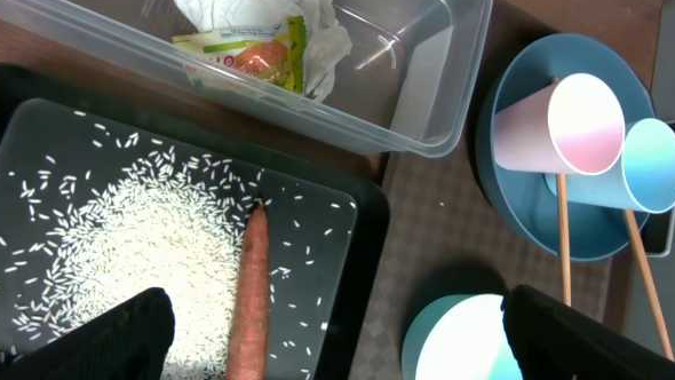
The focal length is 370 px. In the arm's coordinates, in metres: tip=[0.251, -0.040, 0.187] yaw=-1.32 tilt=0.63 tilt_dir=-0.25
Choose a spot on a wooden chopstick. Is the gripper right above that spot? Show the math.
Wooden chopstick: at (634, 231)
Going straight down, the gripper lands at: (250, 241)
Offset right in the picture ≈ 0.330 m
Offset up in the picture ≈ 0.004 m
Picture right, in the arm's axes = (cos(yaw), sin(yaw)) = (cos(-1.32), sin(-1.32)) = (0.248, -0.969)
Picture up, in the arm's axes = (-sin(yaw), cos(yaw)) = (0.969, 0.248)
Move = offset right * picture right + offset up * picture up = 0.330 * (0.248, -0.969) + 0.004 * (0.969, 0.248) = (0.086, -0.319) m
Target = tip + move = (0.251, -0.040) + (0.086, -0.319) = (0.337, -0.359) m
Length of the move = sqrt(0.086^2 + (-0.319)^2) = 0.330 m
Lined up (within 0.02 m)? 0.330 >= 0.02, so no
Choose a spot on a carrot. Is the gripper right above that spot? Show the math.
Carrot: at (247, 345)
Going straight down, the gripper lands at: (250, 241)
Offset right in the picture ≈ -0.001 m
Offset up in the picture ≈ -0.069 m
Picture right, in the arm's axes = (cos(yaw), sin(yaw)) = (cos(-1.32), sin(-1.32)) = (0.248, -0.969)
Picture up, in the arm's axes = (-sin(yaw), cos(yaw)) = (0.969, 0.248)
Move = offset right * picture right + offset up * picture up = -0.001 * (0.248, -0.969) + (-0.069) * (0.969, 0.248) = (-0.067, -0.016) m
Target = tip + move = (0.251, -0.040) + (-0.067, -0.016) = (0.184, -0.056) m
Length of the move = sqrt((-0.067)^2 + (-0.016)^2) = 0.069 m
Lined up (within 0.02 m)? 0.069 >= 0.02, so no
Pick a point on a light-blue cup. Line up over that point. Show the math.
Light-blue cup: at (644, 191)
Going straight down, the gripper lands at: (250, 241)
Offset right in the picture ≈ 0.319 m
Offset up in the picture ≈ 0.039 m
Picture right, in the arm's axes = (cos(yaw), sin(yaw)) = (cos(-1.32), sin(-1.32)) = (0.248, -0.969)
Picture up, in the arm's axes = (-sin(yaw), cos(yaw)) = (0.969, 0.248)
Move = offset right * picture right + offset up * picture up = 0.319 * (0.248, -0.969) + 0.039 * (0.969, 0.248) = (0.117, -0.299) m
Target = tip + move = (0.251, -0.040) + (0.117, -0.299) = (0.368, -0.339) m
Length of the move = sqrt(0.117^2 + (-0.299)^2) = 0.321 m
Lined up before moving (within 0.02 m)? 0.321 >= 0.02, so no
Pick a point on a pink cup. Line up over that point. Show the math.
Pink cup: at (532, 145)
Going straight down, the gripper lands at: (250, 241)
Offset right in the picture ≈ 0.204 m
Offset up in the picture ≈ 0.073 m
Picture right, in the arm's axes = (cos(yaw), sin(yaw)) = (cos(-1.32), sin(-1.32)) = (0.248, -0.969)
Picture up, in the arm's axes = (-sin(yaw), cos(yaw)) = (0.969, 0.248)
Move = offset right * picture right + offset up * picture up = 0.204 * (0.248, -0.969) + 0.073 * (0.969, 0.248) = (0.121, -0.180) m
Target = tip + move = (0.251, -0.040) + (0.121, -0.180) = (0.372, -0.220) m
Length of the move = sqrt(0.121^2 + (-0.180)^2) = 0.217 m
Lined up before moving (within 0.02 m)? 0.217 >= 0.02, so no
